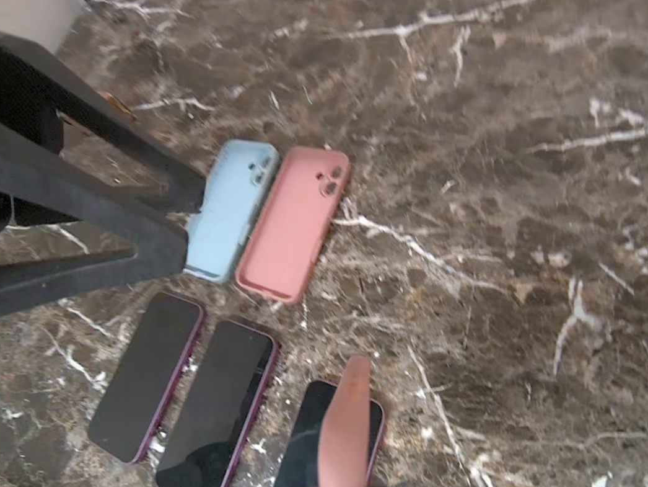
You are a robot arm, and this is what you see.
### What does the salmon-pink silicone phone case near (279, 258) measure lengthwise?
0.151 meters

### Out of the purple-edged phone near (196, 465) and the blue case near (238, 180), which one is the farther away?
the blue case

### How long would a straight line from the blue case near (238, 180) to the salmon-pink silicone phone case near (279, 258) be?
0.111 meters

